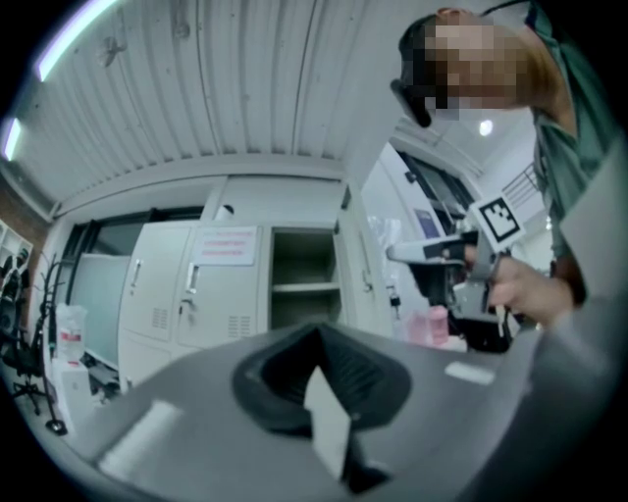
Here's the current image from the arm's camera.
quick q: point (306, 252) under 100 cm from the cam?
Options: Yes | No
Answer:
Yes
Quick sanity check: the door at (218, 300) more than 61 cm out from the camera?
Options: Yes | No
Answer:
No
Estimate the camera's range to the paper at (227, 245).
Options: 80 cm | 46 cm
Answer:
46 cm
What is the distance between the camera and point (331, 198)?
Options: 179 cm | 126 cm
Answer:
126 cm
